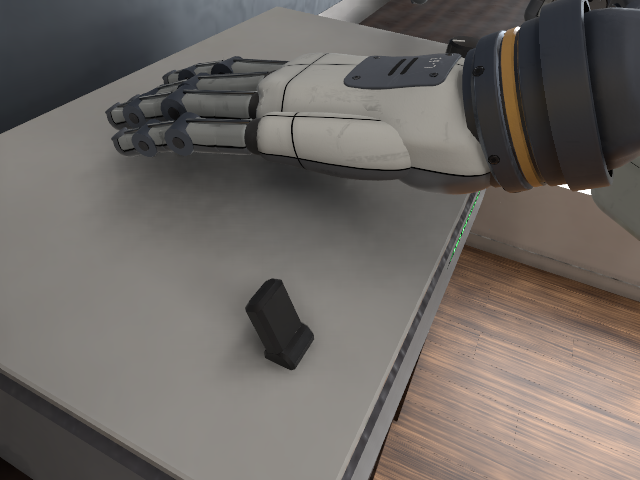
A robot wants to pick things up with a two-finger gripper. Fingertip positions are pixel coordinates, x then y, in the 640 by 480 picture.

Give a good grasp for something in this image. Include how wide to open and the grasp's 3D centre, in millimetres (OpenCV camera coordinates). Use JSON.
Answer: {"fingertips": [[231, 313], [319, 351]], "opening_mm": 38, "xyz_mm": [-18, 35, 181]}

